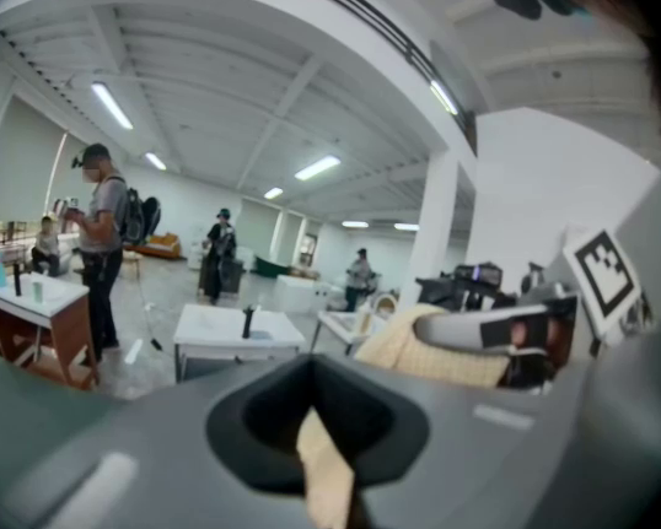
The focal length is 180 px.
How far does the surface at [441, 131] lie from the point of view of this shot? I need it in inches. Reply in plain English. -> Seen from the camera, the surface at [441, 131] lies at a depth of 55.7 in.
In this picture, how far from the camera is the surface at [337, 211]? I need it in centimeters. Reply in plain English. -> In this image, the depth of the surface at [337, 211] is roughly 536.1 cm.
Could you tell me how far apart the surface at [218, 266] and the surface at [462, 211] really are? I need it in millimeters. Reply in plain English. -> The surface at [218, 266] and the surface at [462, 211] are 4501 mm apart.
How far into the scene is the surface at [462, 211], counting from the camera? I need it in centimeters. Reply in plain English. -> Relative to the camera, the surface at [462, 211] sits at a depth of 319.0 cm.
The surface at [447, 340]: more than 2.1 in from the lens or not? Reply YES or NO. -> YES.
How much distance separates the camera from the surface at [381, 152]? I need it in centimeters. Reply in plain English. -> Seen from the camera, the surface at [381, 152] lies at a depth of 235.2 cm.
